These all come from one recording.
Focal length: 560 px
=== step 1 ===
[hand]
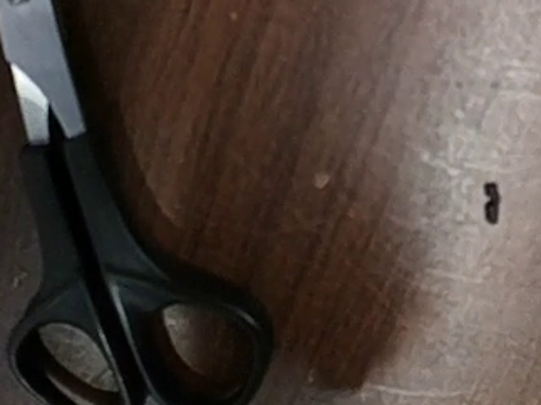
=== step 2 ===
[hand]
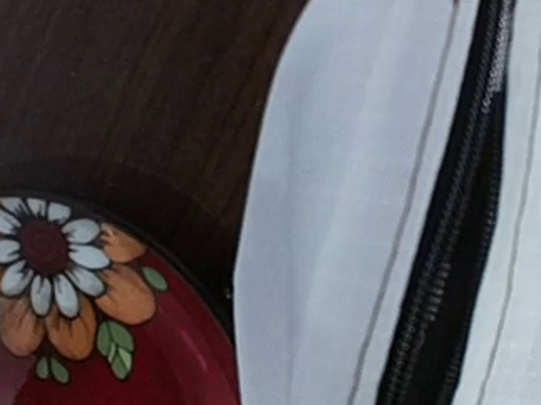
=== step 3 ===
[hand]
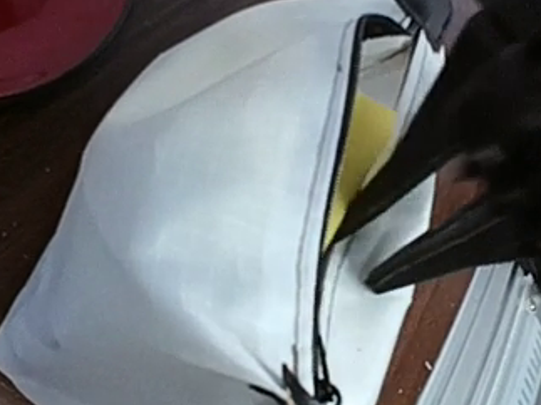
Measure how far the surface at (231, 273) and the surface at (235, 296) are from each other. 5 mm.
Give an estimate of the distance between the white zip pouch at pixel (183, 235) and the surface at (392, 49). 99 mm.
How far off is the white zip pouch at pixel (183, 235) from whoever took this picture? 116 mm.
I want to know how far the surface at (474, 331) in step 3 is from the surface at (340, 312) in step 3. 254 mm.
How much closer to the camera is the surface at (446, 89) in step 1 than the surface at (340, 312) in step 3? 65 mm.
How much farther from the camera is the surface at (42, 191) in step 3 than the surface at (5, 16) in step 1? 107 mm.
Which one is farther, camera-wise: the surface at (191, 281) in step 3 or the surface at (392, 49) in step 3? The surface at (392, 49) in step 3.
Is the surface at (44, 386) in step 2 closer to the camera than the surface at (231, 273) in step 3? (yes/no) No.
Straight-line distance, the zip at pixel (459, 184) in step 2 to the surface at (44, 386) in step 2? 161 mm.
